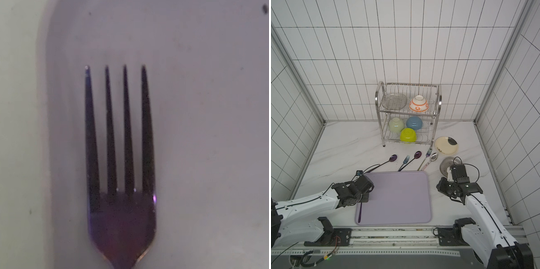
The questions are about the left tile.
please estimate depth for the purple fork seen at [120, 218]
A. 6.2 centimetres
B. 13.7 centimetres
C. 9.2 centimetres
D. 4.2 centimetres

C

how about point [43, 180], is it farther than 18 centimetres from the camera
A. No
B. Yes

A

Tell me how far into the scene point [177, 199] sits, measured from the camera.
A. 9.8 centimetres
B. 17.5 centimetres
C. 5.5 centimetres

A

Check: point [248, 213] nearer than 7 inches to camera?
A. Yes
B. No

A

